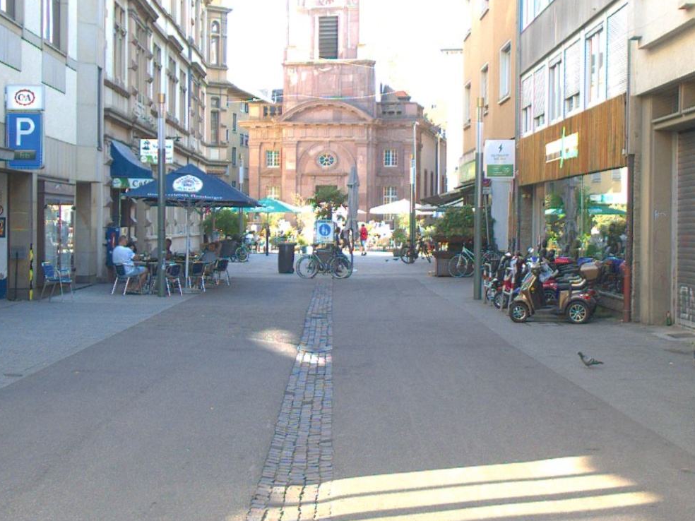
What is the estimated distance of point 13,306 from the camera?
2223 centimetres

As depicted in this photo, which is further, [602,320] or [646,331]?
[602,320]

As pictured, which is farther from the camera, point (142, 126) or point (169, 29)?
point (169, 29)

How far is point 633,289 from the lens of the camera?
19.6 metres

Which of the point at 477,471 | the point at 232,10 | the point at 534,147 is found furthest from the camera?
the point at 232,10

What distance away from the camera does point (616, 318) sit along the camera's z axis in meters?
20.4

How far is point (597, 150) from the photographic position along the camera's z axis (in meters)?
21.9

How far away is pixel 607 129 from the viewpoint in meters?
21.2

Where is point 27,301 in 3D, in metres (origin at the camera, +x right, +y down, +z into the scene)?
(-6.66, 0.81, 23.65)

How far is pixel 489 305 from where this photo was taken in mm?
23721

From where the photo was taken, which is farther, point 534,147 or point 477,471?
point 534,147

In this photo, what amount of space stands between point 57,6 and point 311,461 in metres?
20.7

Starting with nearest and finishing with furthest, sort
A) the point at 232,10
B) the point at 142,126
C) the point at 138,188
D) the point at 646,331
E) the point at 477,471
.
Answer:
the point at 477,471, the point at 646,331, the point at 138,188, the point at 142,126, the point at 232,10

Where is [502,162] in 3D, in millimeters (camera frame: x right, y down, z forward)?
(4258, -2550, 31303)

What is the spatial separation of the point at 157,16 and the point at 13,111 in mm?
17389

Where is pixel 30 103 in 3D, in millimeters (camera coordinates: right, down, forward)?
(-6035, -2845, 21546)

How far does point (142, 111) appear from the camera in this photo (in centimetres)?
3715

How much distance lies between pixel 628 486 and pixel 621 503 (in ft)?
1.54

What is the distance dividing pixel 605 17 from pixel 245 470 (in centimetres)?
1610

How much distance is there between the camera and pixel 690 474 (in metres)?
7.53

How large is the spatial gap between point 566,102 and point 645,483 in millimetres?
18872

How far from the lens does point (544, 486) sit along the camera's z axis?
714 centimetres

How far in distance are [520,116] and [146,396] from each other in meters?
22.1
